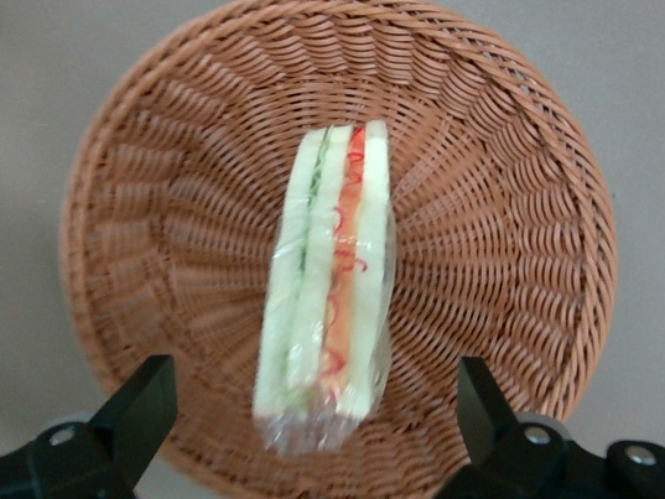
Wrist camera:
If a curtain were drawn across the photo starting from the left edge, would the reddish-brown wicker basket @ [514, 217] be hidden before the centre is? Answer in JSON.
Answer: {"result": "no"}
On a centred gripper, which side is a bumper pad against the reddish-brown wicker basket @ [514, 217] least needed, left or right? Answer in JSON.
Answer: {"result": "left"}
